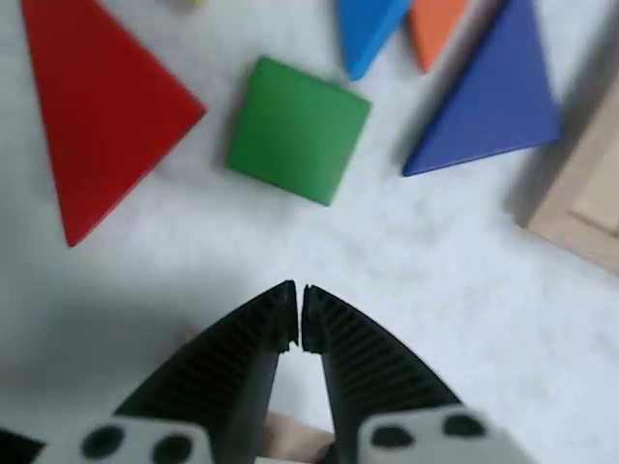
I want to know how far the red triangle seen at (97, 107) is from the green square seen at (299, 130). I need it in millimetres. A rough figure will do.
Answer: 62
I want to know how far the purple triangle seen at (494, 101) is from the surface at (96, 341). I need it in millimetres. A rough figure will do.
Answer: 166
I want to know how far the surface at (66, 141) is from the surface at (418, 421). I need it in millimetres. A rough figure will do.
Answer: 128
